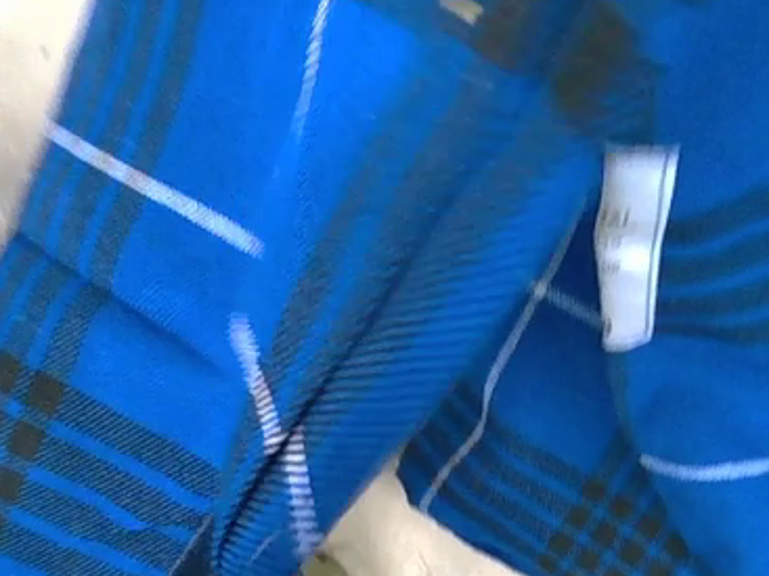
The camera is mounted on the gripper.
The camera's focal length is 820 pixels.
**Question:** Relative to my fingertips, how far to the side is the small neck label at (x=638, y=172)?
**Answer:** 0.079 metres right

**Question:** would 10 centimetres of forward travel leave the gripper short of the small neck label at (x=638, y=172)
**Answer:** No

